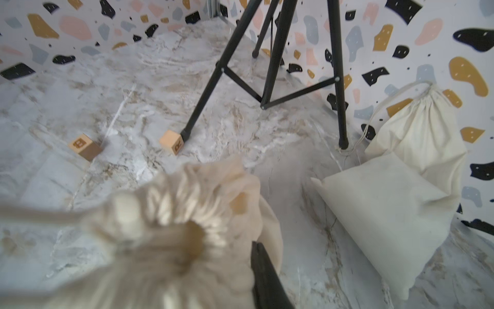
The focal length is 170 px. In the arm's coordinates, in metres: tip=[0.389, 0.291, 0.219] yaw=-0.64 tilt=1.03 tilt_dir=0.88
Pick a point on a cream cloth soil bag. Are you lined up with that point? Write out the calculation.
Cream cloth soil bag: pixel (393, 198)
Where the gripper would land if lowered straight down: (244, 252)
Gap right in the image ≈ 0.209 m
Gap up in the image ≈ 0.069 m
Image right, in the arm's axes = (cos(yaw), sin(yaw)) = (cos(-0.64), sin(-0.64)) = (0.802, -0.597)
Image up, in the arm's axes = (-sin(yaw), cos(yaw)) = (0.597, 0.802)
Move = gap right · image right + gap up · image up = 0.209 · (0.802, -0.597) + 0.069 · (0.597, 0.802) = (0.209, -0.069) m
Target = tip + move = (0.389, 0.291) + (0.209, -0.069) = (0.598, 0.222) m
Length of the move = √(0.209² + (-0.069)²) = 0.220 m
Lined up (within 0.02 m)? 0.220 ≥ 0.02, so no
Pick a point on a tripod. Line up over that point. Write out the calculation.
Tripod: pixel (287, 12)
Where the gripper would land if lowered straight down: (244, 252)
Gap right in the image ≈ 0.057 m
Gap up in the image ≈ 0.270 m
Image right, in the arm's axes = (cos(yaw), sin(yaw)) = (cos(-0.64), sin(-0.64)) = (0.802, -0.597)
Image up, in the arm's axes = (-sin(yaw), cos(yaw)) = (0.597, 0.802)
Move = gap right · image right + gap up · image up = 0.057 · (0.802, -0.597) + 0.270 · (0.597, 0.802) = (0.207, 0.183) m
Target = tip + move = (0.389, 0.291) + (0.207, 0.183) = (0.596, 0.474) m
Length of the move = √(0.207² + 0.183²) = 0.276 m
Lined up before the move (within 0.02 m)? 0.276 ≥ 0.02, so no
